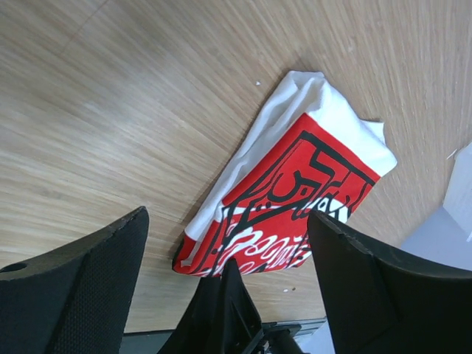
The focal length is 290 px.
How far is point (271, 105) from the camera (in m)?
0.229
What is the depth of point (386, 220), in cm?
61.2
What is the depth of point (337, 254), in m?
0.110
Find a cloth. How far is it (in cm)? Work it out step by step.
Position in the image: (308, 155)
Edge pixels: (212, 275), (350, 108)
Size in pixels = sqrt((350 - 212)^2 + (275 - 108)^2) = 217 px
Physical size ≈ 20.9 cm
Depth = focal length * physical size / size in pixels = 290 * 20.9 / 217 = 27.9 cm
